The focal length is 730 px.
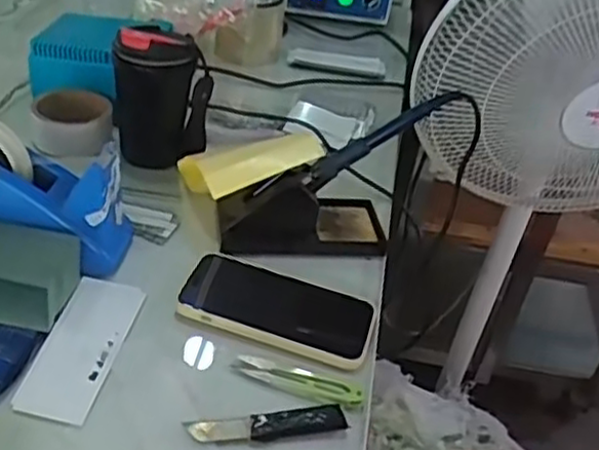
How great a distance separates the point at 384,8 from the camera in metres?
1.14

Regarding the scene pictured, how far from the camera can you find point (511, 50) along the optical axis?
2.836ft

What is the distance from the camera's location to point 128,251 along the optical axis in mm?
664

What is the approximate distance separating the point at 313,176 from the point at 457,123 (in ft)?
0.86

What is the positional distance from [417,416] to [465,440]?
7.5 cm

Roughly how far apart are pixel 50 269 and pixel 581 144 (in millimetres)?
624

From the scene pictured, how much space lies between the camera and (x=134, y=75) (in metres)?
0.71

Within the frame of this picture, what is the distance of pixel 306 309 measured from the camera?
24.31 inches

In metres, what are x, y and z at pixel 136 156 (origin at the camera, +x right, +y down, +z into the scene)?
(-0.173, -0.073, 0.769)

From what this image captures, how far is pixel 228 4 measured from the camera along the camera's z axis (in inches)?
35.58

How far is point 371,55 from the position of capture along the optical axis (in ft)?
3.59

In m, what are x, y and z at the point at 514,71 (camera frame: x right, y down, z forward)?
(0.263, -0.188, 0.916)

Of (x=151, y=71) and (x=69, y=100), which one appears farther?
(x=69, y=100)

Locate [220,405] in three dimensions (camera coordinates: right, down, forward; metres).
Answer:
(-0.059, 0.133, 0.539)

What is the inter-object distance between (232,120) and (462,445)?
0.58m

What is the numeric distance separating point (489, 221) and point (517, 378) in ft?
1.34

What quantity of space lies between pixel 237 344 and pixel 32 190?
0.22 metres

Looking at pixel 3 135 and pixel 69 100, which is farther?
pixel 69 100

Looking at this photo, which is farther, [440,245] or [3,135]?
[440,245]

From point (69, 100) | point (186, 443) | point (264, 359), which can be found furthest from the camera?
point (69, 100)

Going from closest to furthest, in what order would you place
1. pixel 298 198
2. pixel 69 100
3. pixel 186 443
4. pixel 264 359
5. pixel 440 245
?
pixel 186 443
pixel 264 359
pixel 298 198
pixel 69 100
pixel 440 245

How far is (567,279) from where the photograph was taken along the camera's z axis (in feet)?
5.20

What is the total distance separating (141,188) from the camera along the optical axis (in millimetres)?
761
